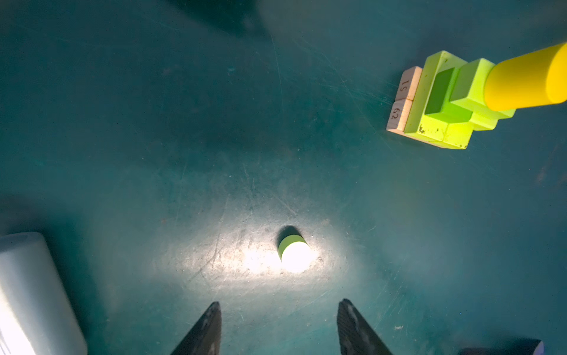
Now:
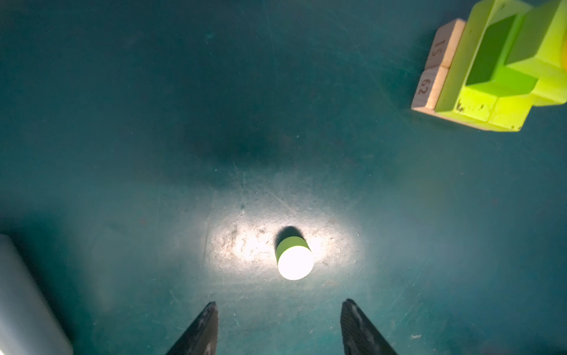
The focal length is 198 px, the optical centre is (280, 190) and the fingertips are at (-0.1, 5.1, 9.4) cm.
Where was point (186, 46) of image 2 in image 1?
[211, 76]
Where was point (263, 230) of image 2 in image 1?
[268, 229]
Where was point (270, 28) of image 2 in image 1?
[278, 65]
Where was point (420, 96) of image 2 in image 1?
[393, 120]
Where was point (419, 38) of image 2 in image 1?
[390, 77]
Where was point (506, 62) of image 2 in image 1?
[450, 100]
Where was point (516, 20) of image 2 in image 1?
[454, 71]
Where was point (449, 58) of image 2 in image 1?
[412, 93]
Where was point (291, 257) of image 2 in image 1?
[292, 252]
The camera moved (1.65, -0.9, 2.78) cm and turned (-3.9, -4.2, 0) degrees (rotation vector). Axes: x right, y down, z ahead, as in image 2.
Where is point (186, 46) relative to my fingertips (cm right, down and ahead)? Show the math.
Match in image 1: (211, 76)
Lens distortion: small
Corrected for the turn = (211, 76) rotated by (3.9, 4.2, 0) degrees = (224, 60)
Shift in x = 224 - 186 = 38 px
Pixels from centre = 224 - 280 = -56 px
Depth = (focal length * move right - pixels from centre * move ahead) / shift = (198 * 1.65 - (-56) * 2.78) / 38 = (326.7 - (-155.68)) / 38 = 482.38 / 38 = 12.7 cm
Right of the camera ~ -6.1 cm
Down from the camera ~ -8.7 cm
From the fingertips = (right, down, depth) - fingertips = (-6.1, -8.7, 12.7) - (-0.1, 5.1, 9.4) = (-6.0, -13.8, 3.3) cm
Between the fingers? no
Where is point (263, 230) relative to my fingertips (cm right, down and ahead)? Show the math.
Match in image 1: (268, 229)
Lens distortion: small
Corrected for the turn = (268, 229) rotated by (3.9, 4.2, 0) degrees = (283, 215)
Shift in x = 283 - 263 = 20 px
Pixels from centre = 283 - 280 = 3 px
Depth = (focal length * move right - pixels from centre * move ahead) / shift = (198 * 1.65 - 3 * 2.78) / 20 = (326.7 - 8.34) / 20 = 318.36 / 20 = 15.9 cm
Right of the camera ~ -1.4 cm
Down from the camera ~ 2.9 cm
From the fingertips = (right, down, depth) - fingertips = (-1.4, 2.9, 15.9) - (-0.1, 5.1, 9.4) = (-1.3, -2.2, 6.5) cm
Between the fingers? no
